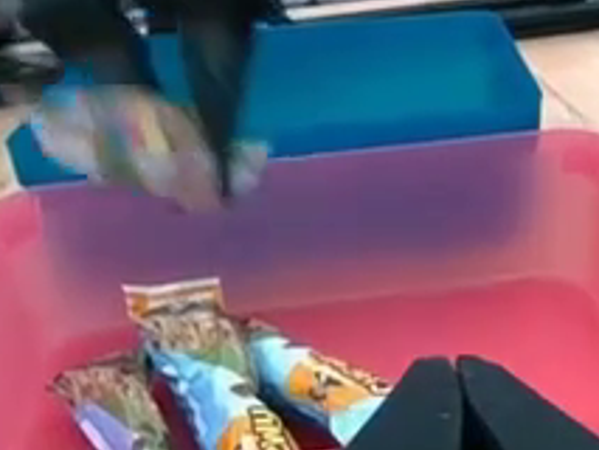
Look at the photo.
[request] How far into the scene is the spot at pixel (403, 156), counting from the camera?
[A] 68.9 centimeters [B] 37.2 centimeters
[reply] B
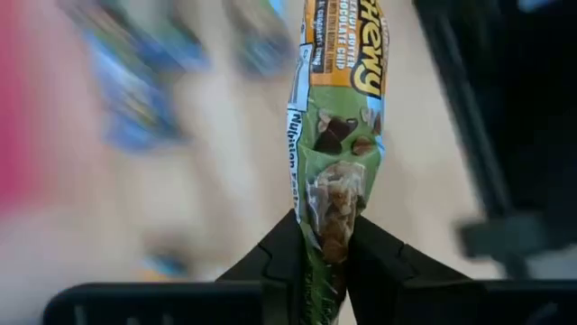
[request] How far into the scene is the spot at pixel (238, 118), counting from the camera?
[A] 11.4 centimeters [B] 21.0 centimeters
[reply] B
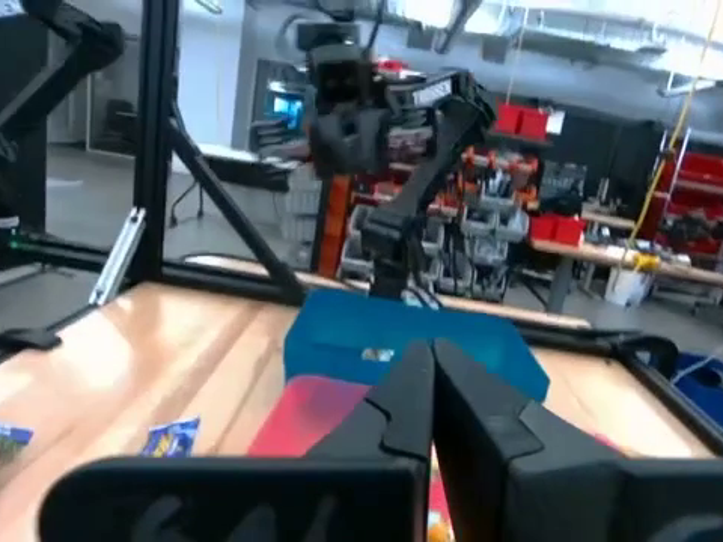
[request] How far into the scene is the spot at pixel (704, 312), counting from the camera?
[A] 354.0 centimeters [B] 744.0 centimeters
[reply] A
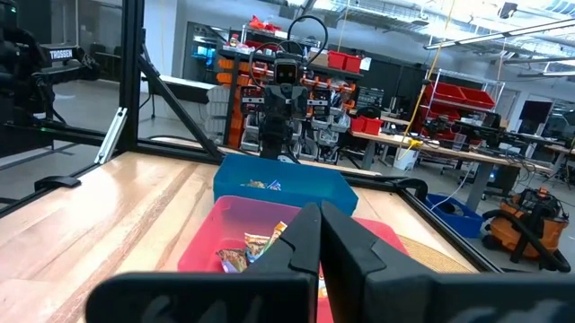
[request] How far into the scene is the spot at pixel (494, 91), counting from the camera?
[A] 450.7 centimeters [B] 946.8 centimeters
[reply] A
